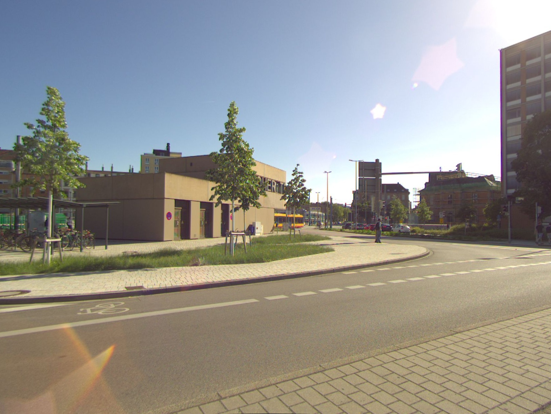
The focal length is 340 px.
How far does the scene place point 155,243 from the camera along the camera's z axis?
20335 mm

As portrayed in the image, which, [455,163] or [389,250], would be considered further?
[455,163]

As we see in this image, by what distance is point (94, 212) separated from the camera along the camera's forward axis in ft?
84.3

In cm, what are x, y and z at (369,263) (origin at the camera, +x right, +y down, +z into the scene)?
(320, 183, 1154)

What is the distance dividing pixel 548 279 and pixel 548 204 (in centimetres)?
4801

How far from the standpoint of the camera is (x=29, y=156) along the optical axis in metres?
11.4

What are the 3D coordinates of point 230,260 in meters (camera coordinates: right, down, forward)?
(-1.59, 1.81, 11.88)

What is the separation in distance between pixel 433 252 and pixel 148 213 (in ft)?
58.8

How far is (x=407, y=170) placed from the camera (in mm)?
27252

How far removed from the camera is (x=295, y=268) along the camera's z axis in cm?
965

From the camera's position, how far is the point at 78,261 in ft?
36.4

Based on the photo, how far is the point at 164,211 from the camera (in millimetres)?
22887

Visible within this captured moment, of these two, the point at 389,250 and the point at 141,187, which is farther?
the point at 141,187

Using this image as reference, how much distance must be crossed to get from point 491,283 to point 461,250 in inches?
397

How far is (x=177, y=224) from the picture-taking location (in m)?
25.0

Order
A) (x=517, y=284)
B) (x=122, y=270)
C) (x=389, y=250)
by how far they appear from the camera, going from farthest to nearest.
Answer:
(x=389, y=250) → (x=122, y=270) → (x=517, y=284)

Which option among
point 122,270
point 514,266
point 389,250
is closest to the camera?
point 122,270

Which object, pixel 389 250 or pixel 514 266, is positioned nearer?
pixel 514 266

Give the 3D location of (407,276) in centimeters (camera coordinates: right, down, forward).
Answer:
(338, 171, 873)

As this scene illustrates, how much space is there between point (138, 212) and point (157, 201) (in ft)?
6.26

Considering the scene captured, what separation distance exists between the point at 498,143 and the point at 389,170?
2491 inches

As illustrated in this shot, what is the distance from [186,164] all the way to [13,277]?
84.5ft

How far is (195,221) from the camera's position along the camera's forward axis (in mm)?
26423
